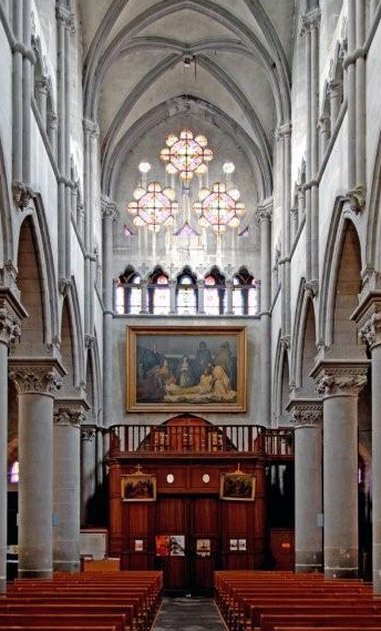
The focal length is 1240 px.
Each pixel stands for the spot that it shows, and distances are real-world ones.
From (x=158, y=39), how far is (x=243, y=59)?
3286 mm

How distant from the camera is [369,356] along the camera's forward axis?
32.7 m

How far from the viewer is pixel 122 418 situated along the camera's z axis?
47.0 metres

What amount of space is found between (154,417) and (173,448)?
498cm

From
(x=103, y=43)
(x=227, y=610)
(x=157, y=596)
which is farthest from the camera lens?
(x=103, y=43)

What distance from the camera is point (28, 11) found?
24155mm

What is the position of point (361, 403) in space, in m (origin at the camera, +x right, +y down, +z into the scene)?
(5.70, 2.92, 41.40)

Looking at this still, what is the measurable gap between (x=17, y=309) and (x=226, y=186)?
1168 inches

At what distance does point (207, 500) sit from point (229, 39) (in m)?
15.8

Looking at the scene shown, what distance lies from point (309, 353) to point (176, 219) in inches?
630

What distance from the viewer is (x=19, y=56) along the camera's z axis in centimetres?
2310

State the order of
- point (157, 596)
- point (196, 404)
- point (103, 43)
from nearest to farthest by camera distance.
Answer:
point (157, 596) < point (103, 43) < point (196, 404)

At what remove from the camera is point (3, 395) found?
68.3 feet

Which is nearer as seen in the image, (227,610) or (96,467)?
(227,610)

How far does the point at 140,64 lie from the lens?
45.7 meters

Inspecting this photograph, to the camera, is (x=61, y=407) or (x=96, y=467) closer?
(x=61, y=407)

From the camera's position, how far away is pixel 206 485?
41.6 metres

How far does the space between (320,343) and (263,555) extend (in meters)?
14.2

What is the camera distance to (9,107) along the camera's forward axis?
22.4 m

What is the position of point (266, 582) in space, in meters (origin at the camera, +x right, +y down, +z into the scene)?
(1.51, 5.30, 24.67)

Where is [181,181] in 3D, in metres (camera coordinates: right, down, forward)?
(-0.38, -5.42, 50.22)

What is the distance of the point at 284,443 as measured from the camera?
144 feet

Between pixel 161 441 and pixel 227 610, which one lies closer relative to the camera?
pixel 227 610
